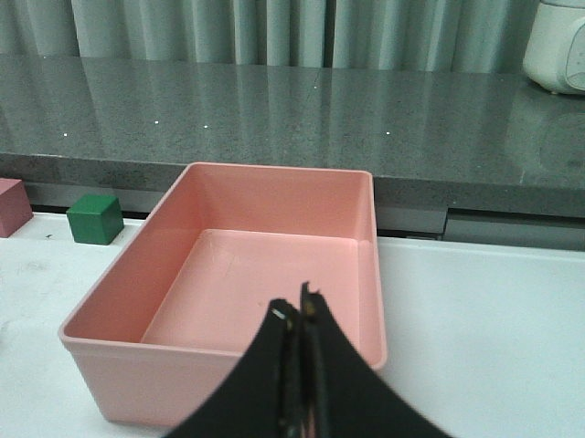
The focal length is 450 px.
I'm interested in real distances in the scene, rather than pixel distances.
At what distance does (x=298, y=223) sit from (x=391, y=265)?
0.441 ft

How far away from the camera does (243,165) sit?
57.7 cm

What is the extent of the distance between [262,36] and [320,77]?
22.4cm

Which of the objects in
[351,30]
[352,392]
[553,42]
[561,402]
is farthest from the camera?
[351,30]

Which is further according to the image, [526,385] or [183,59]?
[183,59]

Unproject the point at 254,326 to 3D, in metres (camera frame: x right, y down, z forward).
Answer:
(-0.037, 0.123, 0.470)

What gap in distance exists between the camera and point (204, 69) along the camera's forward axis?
3.586ft

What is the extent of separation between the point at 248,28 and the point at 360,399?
1.168 m

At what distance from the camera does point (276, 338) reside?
3.57 inches

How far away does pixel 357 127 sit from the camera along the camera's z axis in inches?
29.26

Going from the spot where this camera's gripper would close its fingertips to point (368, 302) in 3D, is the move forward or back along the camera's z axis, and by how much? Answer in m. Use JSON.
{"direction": "forward", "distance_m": 0.301}

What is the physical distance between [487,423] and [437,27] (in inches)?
36.22

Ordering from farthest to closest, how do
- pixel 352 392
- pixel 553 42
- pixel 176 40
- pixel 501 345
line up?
pixel 176 40
pixel 553 42
pixel 501 345
pixel 352 392

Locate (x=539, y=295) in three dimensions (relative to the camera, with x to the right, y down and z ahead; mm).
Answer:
(286, 100, 520)

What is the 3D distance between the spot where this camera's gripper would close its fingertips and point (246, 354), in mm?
33

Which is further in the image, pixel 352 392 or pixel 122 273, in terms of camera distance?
pixel 122 273

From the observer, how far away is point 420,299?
51.1 cm

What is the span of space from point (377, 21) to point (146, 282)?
88.6 centimetres

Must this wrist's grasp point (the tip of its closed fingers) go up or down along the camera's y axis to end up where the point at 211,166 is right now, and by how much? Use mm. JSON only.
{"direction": "up", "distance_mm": 86}

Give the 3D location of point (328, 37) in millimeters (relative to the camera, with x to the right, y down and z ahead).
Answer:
(96, -421, 1116)

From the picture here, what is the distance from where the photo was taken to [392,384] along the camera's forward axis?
41.3 centimetres

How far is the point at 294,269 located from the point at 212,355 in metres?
0.250

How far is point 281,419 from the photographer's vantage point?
0.067m

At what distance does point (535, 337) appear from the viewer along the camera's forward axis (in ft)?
1.520

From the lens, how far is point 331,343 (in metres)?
0.088

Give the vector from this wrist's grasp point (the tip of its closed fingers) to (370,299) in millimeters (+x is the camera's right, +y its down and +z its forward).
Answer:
(70, 50, 288)

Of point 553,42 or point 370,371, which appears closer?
point 370,371
